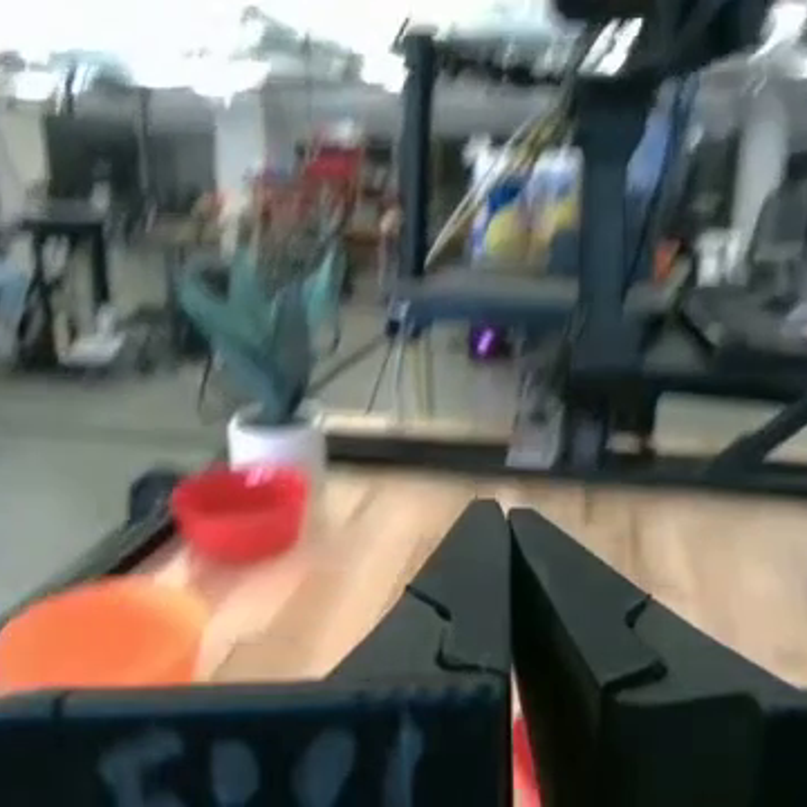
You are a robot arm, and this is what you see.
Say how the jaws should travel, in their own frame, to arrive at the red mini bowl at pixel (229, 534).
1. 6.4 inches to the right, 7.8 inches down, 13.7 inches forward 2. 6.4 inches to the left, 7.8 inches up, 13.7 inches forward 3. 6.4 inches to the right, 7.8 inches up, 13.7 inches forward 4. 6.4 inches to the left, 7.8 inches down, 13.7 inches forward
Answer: 4. 6.4 inches to the left, 7.8 inches down, 13.7 inches forward
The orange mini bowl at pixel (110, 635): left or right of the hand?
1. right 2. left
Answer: 2. left
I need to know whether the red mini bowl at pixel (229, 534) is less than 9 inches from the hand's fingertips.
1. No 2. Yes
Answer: 1. No
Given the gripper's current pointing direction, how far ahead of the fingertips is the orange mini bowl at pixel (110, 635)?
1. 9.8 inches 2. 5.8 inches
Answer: 1. 9.8 inches
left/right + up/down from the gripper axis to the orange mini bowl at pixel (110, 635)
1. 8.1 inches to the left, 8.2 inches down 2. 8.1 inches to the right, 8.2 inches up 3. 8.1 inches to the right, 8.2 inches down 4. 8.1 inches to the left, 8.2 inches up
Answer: 1. 8.1 inches to the left, 8.2 inches down
